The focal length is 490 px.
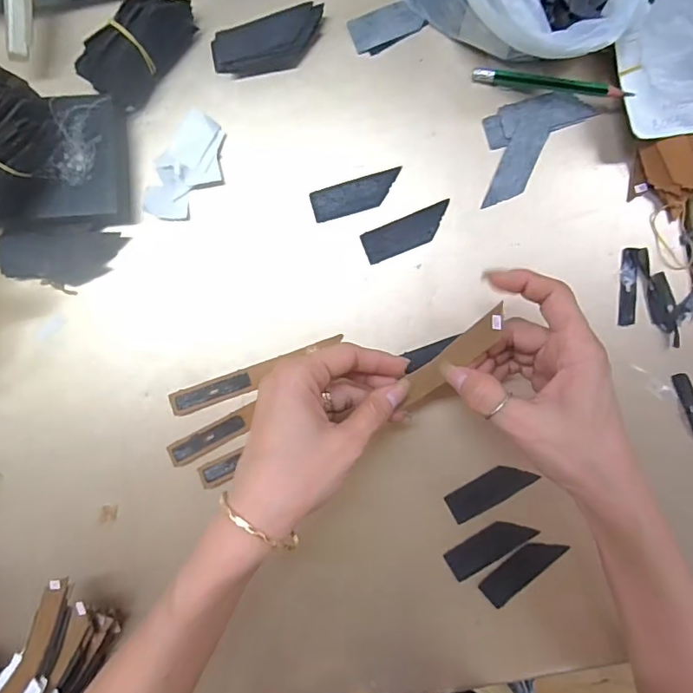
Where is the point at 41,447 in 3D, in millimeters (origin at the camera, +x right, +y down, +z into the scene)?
(-215, 71, 356)

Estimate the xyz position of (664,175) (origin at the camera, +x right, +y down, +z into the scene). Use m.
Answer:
(0.214, -0.115, 0.325)

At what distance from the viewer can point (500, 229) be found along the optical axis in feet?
1.126

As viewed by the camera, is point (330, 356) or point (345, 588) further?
point (345, 588)

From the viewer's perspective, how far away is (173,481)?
0.351 metres

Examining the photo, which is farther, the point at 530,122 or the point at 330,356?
the point at 530,122

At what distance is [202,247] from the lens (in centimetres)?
35.5

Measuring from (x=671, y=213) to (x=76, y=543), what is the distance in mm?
476

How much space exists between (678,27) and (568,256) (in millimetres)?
142

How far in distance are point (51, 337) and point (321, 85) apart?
0.260m

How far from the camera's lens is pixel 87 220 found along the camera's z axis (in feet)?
1.130

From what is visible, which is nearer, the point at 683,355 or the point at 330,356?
the point at 330,356

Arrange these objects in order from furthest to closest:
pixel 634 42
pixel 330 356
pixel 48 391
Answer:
pixel 48 391 → pixel 634 42 → pixel 330 356

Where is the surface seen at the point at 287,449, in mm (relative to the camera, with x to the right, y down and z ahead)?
(-30, 53, 255)

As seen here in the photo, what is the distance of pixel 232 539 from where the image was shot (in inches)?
9.63

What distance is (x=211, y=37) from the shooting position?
0.345 m

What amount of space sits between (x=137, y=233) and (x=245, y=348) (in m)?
0.110

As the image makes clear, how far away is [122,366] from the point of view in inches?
14.01

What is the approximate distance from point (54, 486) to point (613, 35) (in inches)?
18.34

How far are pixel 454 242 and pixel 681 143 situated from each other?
0.158 metres

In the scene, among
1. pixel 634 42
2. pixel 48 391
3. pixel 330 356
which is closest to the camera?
pixel 330 356

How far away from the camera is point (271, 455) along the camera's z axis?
0.837 feet

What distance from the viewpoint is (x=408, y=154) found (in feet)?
1.130
